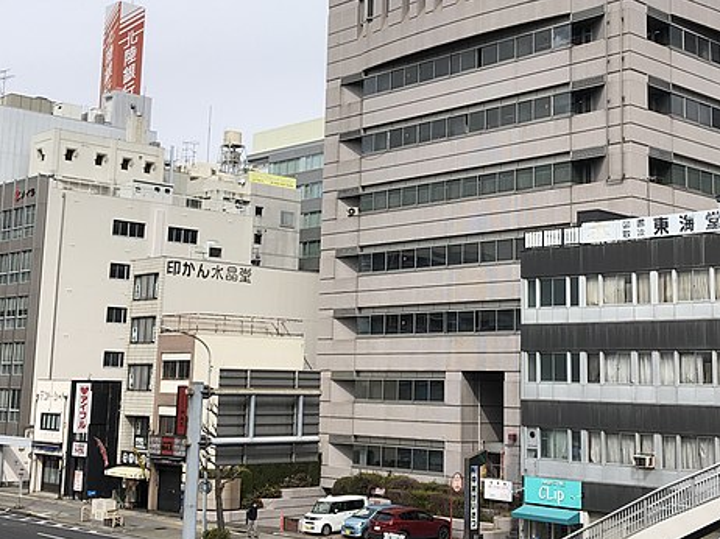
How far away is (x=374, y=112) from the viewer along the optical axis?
78638 mm

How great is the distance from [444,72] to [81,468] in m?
40.9

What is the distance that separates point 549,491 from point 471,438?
15.7m

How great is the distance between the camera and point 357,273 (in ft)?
259

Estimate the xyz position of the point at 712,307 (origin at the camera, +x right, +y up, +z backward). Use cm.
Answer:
(1680, -182, -4746)

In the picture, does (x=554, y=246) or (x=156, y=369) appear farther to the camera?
(x=156, y=369)

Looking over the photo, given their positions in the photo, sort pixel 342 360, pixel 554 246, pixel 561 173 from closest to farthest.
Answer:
1. pixel 554 246
2. pixel 561 173
3. pixel 342 360

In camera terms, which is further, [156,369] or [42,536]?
[156,369]

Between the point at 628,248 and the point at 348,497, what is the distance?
23900 mm

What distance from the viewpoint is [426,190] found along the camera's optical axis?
73.9 metres

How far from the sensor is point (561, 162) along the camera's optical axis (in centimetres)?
6500

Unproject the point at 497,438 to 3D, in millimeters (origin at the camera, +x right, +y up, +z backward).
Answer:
(9674, -11769, -71161)

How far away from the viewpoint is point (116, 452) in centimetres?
7718

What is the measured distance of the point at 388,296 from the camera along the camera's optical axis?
7549 cm

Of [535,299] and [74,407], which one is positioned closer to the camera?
[535,299]

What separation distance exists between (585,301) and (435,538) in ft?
56.6

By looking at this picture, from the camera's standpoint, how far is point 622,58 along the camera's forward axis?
203 ft

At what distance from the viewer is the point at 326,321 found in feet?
263

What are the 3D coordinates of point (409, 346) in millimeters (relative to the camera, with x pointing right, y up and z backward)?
(3575, -5526, -73311)

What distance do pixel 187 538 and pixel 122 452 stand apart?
162ft

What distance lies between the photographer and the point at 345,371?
77421 millimetres

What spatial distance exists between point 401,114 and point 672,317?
33065 mm

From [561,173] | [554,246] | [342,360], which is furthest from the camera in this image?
[342,360]
